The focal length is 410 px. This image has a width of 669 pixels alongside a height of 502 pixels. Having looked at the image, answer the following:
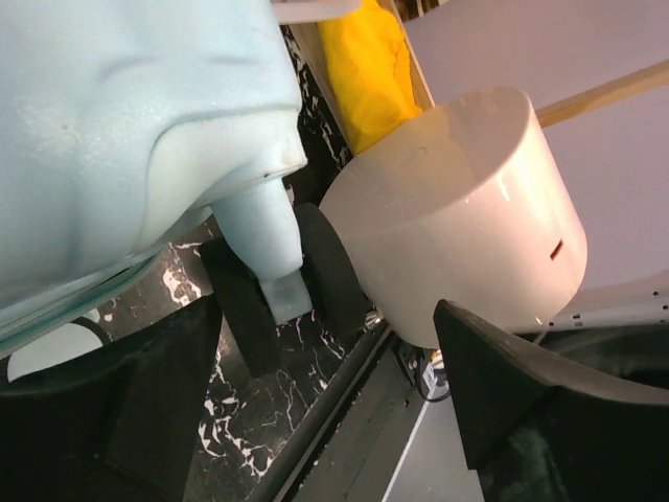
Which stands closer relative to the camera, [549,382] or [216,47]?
[549,382]

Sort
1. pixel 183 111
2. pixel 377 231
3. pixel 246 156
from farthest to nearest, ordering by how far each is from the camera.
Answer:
pixel 377 231, pixel 246 156, pixel 183 111

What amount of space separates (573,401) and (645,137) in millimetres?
728

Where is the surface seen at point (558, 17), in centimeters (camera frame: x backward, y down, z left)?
(-61.6, -36.3, -34.0)

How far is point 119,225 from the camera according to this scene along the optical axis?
0.083 m

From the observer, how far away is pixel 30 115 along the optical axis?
65 mm

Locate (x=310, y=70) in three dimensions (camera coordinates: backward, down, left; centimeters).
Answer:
(-53.1, -24.1, 3.3)

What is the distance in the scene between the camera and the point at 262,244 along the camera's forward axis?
126 millimetres

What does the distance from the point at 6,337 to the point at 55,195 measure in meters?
0.117

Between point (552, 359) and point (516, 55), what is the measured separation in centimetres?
71.9

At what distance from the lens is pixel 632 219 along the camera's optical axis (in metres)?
0.666

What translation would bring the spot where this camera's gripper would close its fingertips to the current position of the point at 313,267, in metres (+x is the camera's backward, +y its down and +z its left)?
(0.010, -0.015, 0.006)

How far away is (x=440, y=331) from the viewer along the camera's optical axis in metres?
0.147

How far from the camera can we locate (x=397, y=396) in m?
0.548

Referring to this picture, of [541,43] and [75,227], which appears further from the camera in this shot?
[541,43]

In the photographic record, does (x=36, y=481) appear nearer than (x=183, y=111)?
Yes

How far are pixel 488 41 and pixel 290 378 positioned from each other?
0.627m

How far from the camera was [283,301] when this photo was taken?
137mm

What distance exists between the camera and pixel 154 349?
0.304 ft

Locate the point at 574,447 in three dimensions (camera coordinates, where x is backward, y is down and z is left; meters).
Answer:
(-0.067, 0.032, -0.040)

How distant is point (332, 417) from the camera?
0.452m

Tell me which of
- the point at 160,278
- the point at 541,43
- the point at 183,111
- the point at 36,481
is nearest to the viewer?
the point at 36,481

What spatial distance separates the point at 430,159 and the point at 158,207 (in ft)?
1.122

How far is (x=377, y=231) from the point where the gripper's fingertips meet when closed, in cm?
22.1

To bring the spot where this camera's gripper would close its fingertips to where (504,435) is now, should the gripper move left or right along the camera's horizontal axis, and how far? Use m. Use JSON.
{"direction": "right", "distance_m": 0.041}

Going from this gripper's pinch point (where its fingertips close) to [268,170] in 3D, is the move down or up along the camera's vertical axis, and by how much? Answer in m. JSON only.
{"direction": "up", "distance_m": 0.043}
